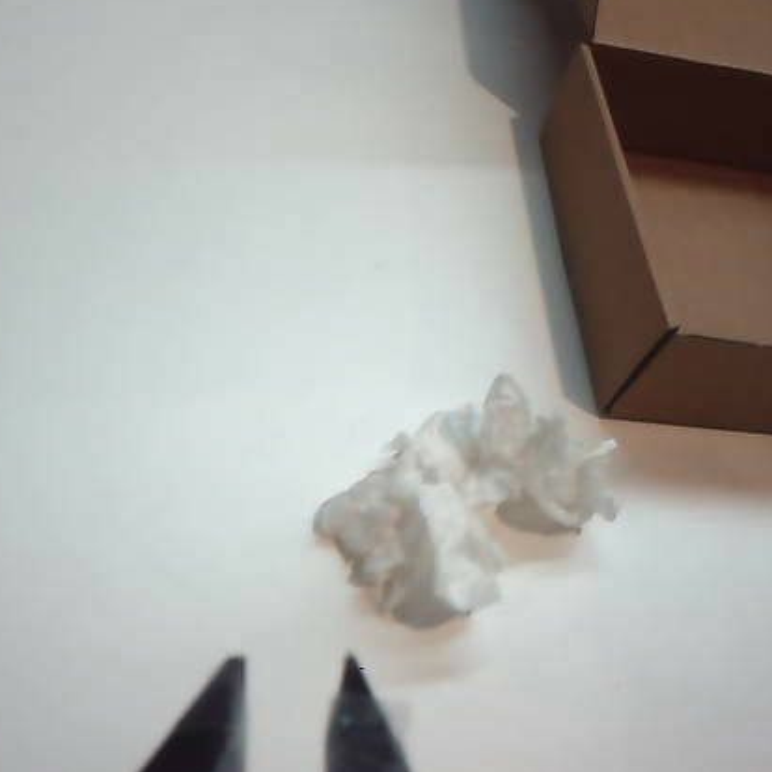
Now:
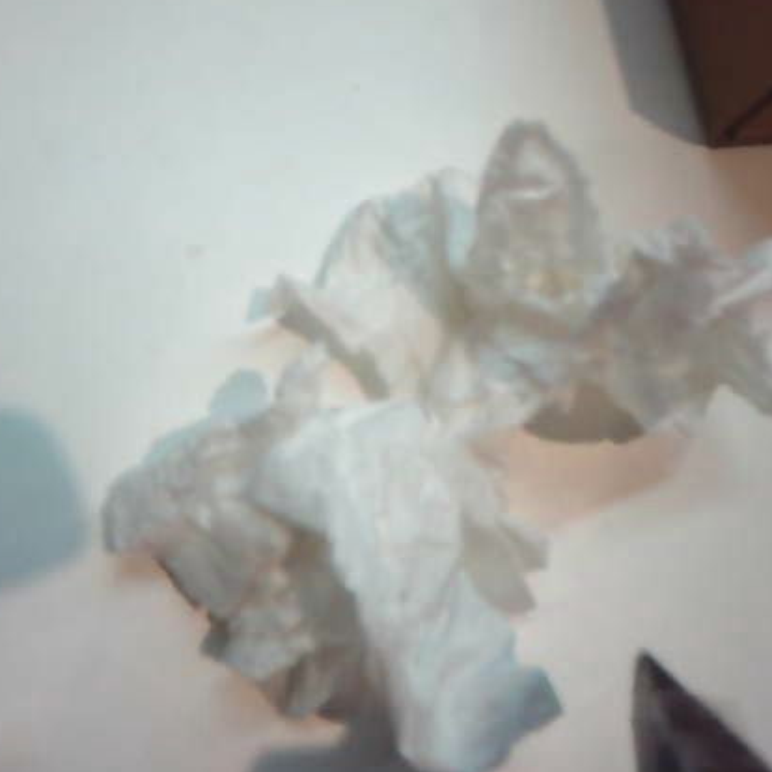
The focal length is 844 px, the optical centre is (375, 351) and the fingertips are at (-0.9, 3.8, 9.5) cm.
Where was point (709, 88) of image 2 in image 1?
[599, 388]
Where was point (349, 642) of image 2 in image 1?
[417, 562]
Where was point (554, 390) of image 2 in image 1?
[512, 490]
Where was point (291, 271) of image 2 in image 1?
[404, 429]
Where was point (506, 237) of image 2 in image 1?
[494, 419]
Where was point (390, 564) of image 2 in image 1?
[439, 527]
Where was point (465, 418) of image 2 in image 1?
[472, 500]
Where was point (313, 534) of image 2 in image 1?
[409, 510]
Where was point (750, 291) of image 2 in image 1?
[594, 455]
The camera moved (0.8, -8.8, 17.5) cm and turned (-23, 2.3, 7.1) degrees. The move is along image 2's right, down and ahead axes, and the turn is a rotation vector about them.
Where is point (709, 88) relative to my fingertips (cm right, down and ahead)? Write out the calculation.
Match in image 1: (599, 388)
Lens distortion: small
Corrected for the turn = (599, 388) rotated by (23, -2.3, -7.1) degrees = (559, 9)
Disparity in x = 559 - 709 = -150 px
Pixels from centre = 559 - 375 = 184 px
Depth = (focal length * move right - pixels from centre * move ahead) / disparity = (844 * 0.8 - 184 * 17.5) / (-150) = (675.2 - 3220) / (-150) = -2544.8 / (-150) = 17.0 cm
Right of the camera = (x - centre x) * depth / focal length = (709 - 375) * 17.0 / 844 = 6.7 cm
Down from the camera = (y - centre y) * depth / focal length = (88 - 351) * 17.0 / 844 = -5.3 cm
Offset = (right, down, depth) - fingertips = (6.7, -5.3, 17.0) - (-0.9, 3.8, 9.5) = (7.6, -9.1, 7.5) cm
Between the fingers? no
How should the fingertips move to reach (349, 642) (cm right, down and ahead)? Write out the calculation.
Match in image 1: (417, 562)
Lens distortion: small
Corrected for the turn = (417, 562) rotated by (23, -2.3, -7.1) degrees = (387, 214)
Disparity in y = 214 - 642 = -428 px
Pixels from centre = 214 - 351 = -137 px
Depth = (focal length * move down - pixels from centre * move ahead) / disparity = (844 * (-8.8) - (-137) * 17.5) / (-428) = (-7427.2 - (-2397.5)) / (-428) = -5029.7 / (-428) = 11.8 cm
Right of the camera = (x - centre x) * depth / focal length = (349 - 375) * 11.8 / 844 = -0.4 cm
Down from the camera = (y - centre y) * depth / focal length = (642 - 351) * 11.8 / 844 = 4.1 cm
Offset = (right, down, depth) - fingertips = (-0.4, 4.1, 11.8) - (-0.9, 3.8, 9.5) = (0.5, 0.3, 2.3) cm
Between the fingers? no
